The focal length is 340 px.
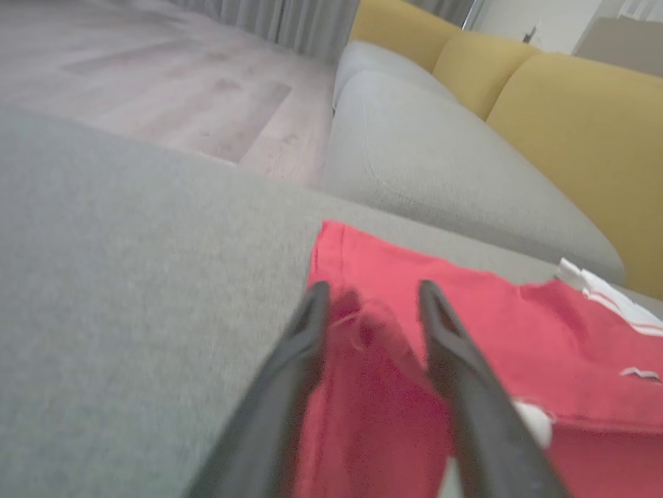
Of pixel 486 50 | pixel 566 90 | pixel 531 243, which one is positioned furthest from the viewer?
pixel 486 50

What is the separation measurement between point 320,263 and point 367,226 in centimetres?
9.1

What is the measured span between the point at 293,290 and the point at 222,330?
0.151 feet

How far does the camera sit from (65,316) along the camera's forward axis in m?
0.148

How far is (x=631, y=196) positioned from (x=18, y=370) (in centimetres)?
92.7

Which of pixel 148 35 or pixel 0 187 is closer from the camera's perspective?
pixel 0 187

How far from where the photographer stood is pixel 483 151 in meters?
0.747

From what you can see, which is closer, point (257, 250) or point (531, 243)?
point (257, 250)

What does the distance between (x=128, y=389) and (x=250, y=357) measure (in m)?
0.045

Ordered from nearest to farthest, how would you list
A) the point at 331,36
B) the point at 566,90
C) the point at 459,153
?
the point at 459,153 → the point at 566,90 → the point at 331,36

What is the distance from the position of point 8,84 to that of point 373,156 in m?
1.189

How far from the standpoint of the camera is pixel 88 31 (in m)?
1.721

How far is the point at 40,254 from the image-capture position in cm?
17.1

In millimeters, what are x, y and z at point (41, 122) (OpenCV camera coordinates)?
(-219, -96, 278)

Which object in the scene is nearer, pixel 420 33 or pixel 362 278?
pixel 362 278

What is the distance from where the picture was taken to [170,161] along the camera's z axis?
0.928 ft

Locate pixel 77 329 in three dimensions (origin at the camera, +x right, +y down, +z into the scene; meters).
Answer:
(-0.102, 0.033, 0.144)

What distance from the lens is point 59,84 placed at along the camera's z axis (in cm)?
117.7

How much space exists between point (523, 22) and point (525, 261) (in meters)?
2.285

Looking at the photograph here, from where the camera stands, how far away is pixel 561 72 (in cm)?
101.5

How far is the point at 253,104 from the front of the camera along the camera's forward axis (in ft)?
5.347

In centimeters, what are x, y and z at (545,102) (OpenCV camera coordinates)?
(69.9, -48.3, 104.4)

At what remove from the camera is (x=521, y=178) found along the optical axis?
2.248ft
